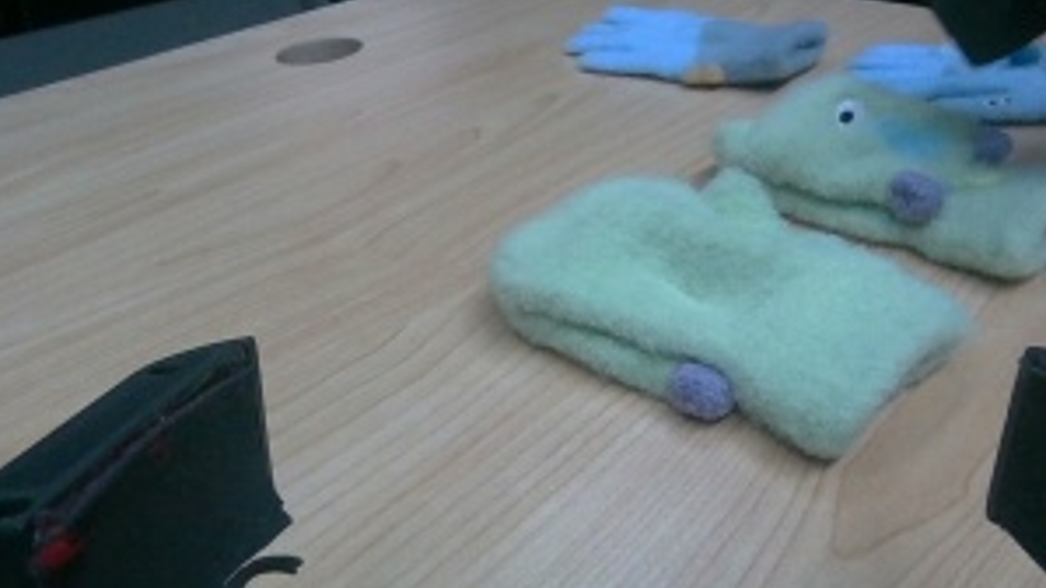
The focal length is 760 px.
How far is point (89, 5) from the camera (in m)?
1.468
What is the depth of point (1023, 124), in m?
0.305
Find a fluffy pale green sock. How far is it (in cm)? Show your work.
Position in the image: (659, 278)
Opposite edges: (539, 214), (912, 383)
Size in the image = √((912 − 539)² + (383 − 214)²) = 409 px
Real size ≈ 10.7 cm
Depth = focal length × real size ÷ size in the image = 760 × 10.7 ÷ 409 = 19.9 cm
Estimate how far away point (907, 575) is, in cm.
14.6
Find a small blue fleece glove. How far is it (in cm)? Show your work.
Position in the image: (669, 43)
Opposite edges: (575, 38), (816, 59)
Size in the image = √((816 − 575)² + (59 − 38)²) = 242 px
Real size ≈ 12.4 cm
Depth = focal length × real size ÷ size in the image = 760 × 12.4 ÷ 242 = 38.9 cm
